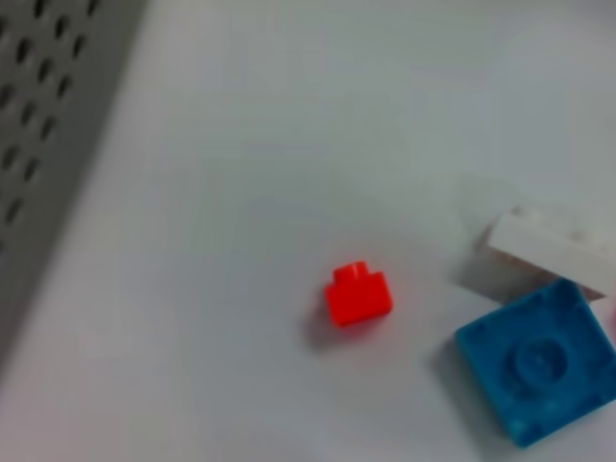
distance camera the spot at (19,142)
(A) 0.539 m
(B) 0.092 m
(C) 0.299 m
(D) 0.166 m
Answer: D
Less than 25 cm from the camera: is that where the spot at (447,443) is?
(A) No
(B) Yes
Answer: B
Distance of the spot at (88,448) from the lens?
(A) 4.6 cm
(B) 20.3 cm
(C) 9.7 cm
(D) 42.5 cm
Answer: B
